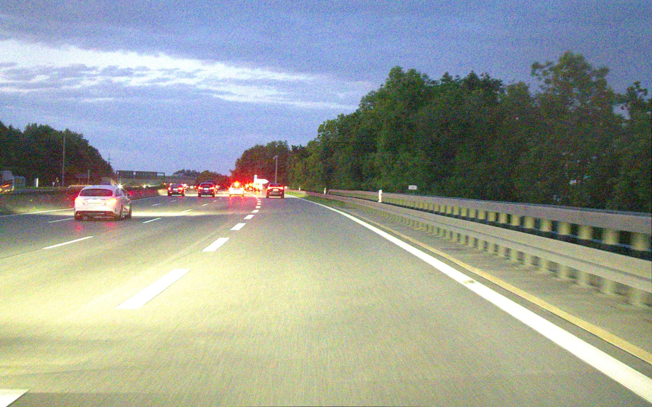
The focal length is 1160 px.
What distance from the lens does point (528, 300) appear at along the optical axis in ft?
50.8

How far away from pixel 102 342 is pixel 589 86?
212 feet

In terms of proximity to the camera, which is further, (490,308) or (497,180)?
(497,180)

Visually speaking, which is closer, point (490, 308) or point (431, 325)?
point (431, 325)

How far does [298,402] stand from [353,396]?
1.45 feet

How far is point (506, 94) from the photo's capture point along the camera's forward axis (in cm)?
7600

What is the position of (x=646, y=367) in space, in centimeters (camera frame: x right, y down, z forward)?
(272, 141, 981)

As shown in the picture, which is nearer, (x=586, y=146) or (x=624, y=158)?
(x=586, y=146)

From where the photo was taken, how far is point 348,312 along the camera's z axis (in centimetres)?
1387

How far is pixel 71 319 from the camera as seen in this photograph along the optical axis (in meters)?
13.1

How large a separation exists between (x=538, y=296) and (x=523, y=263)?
6.20 m

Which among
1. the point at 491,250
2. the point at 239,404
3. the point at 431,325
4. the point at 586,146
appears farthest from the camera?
the point at 586,146

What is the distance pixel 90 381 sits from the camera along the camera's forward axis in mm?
8987

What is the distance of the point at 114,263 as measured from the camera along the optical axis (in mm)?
21626

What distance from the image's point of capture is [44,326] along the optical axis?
12.4 m

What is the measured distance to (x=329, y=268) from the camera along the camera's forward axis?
21.1 metres

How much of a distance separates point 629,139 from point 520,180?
26.7 ft

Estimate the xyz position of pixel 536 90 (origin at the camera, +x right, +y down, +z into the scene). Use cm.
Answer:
(1299, -662, 7118)

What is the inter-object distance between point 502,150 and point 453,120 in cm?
379

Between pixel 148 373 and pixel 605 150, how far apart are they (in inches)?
2483

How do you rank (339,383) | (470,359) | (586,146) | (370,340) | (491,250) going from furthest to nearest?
(586,146) > (491,250) > (370,340) > (470,359) > (339,383)

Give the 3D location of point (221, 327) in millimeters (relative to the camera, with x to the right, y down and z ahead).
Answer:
(-1085, 1344, 12324)

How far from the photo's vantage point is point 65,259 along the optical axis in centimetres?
2258
